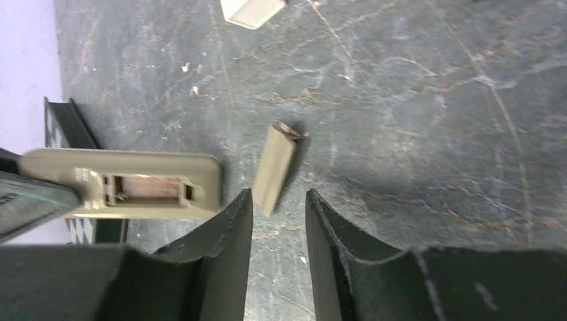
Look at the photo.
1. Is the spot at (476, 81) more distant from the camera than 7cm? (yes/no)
Yes
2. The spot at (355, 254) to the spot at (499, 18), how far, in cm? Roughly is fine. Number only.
10
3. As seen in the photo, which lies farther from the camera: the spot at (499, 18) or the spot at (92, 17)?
spot at (92, 17)
